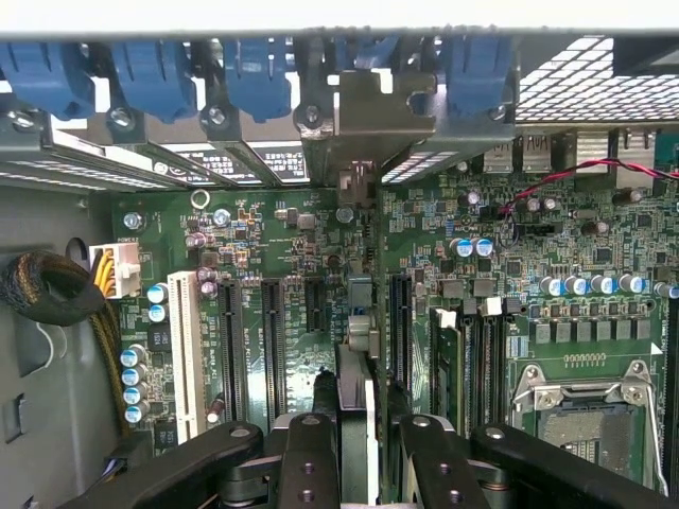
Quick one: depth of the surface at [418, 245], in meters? Roughly 0.203 m from the viewpoint.
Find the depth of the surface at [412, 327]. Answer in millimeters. The camera is 202 mm from the surface at [412, 327].
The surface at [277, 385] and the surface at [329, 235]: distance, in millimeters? The distance is about 78 mm.
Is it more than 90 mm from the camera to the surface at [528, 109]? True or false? True
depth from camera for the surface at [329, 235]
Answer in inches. Looks like 7.9 in.
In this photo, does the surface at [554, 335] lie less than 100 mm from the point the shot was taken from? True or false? False
